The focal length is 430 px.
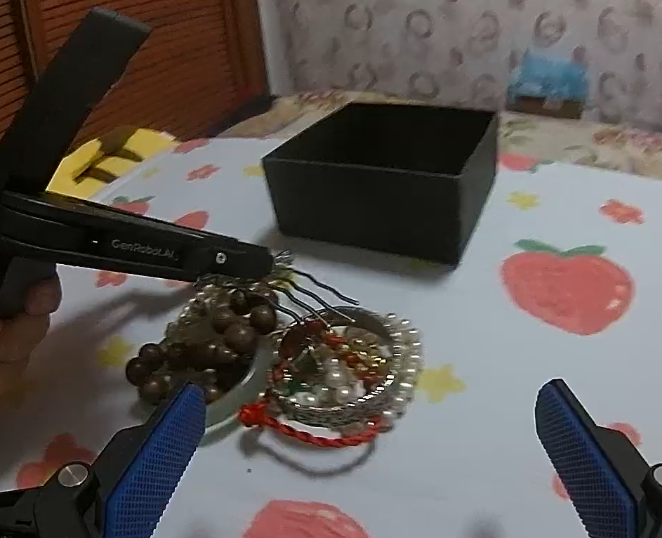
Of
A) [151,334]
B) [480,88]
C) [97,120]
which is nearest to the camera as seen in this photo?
[151,334]

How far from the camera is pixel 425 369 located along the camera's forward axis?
0.188m

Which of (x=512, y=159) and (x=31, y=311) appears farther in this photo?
(x=512, y=159)

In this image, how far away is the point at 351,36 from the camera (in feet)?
6.652

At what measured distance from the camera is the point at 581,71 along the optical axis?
1604mm

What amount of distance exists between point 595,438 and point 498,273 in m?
0.165

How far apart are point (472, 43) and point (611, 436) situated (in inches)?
84.70

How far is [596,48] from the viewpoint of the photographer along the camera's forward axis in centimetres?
153.3

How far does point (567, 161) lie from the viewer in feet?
3.238

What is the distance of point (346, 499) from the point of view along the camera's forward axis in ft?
0.475

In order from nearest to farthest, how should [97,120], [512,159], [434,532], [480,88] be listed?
1. [434,532]
2. [512,159]
3. [97,120]
4. [480,88]

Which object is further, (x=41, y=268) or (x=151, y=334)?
(x=151, y=334)

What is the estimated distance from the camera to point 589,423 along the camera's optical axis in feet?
0.265

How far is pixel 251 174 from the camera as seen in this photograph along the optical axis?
39.4 cm

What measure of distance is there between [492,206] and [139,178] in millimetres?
374

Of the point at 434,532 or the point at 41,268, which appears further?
the point at 41,268

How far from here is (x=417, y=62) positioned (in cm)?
197.4

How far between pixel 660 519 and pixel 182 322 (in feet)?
0.741

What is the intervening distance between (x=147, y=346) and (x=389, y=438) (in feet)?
0.402

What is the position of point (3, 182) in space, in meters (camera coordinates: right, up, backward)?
(-0.120, 0.031, -0.122)

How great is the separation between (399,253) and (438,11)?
6.583 feet

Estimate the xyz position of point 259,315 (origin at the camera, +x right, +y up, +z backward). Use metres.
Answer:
(-0.033, -0.021, -0.193)

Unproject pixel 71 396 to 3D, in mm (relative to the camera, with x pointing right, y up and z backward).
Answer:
(-146, -70, -202)
